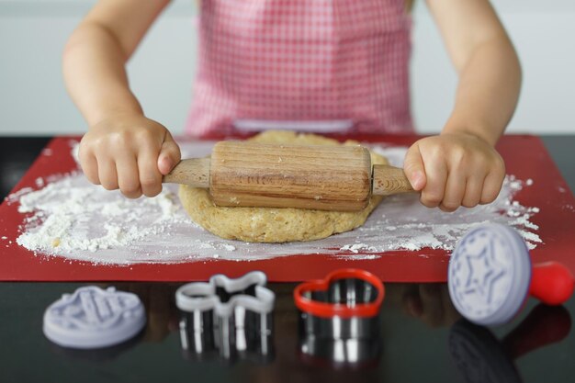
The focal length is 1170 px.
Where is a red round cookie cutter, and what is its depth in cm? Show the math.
Position in the image: (339, 307)
Edges: (294, 298), (384, 293)
Apparent span = sqrt((384 - 294)**2 + (298 - 293)**2) = 90 px
Physical span ~ 6.1 cm
Depth = focal length * physical span / apparent span = 1170 * 6.1 / 90 = 79.3 cm
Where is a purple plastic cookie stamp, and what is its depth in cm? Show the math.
Position in the image: (490, 275)
Edges: (482, 324), (497, 224)
Apparent span = sqrt((497 - 482)**2 + (324 - 224)**2) = 101 px
Physical span ~ 6.8 cm
Depth = focal length * physical span / apparent span = 1170 * 6.8 / 101 = 78.8 cm
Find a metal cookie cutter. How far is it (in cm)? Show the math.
Position in the image: (227, 316)
Edges: (180, 321), (271, 312)
Apparent span = sqrt((271 - 180)**2 + (321 - 312)**2) = 91 px
Physical span ~ 6.2 cm
Depth = focal length * physical span / apparent span = 1170 * 6.2 / 91 = 79.7 cm
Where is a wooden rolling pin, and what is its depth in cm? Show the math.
Position in the image: (290, 176)
Edges: (167, 174), (410, 184)
Apparent span = sqrt((410 - 167)**2 + (184 - 174)**2) = 243 px
Physical span ~ 19.4 cm
Depth = focal length * physical span / apparent span = 1170 * 19.4 / 243 = 93.4 cm
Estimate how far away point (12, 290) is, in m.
0.865
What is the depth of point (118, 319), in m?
0.787
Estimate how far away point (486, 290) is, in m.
0.788
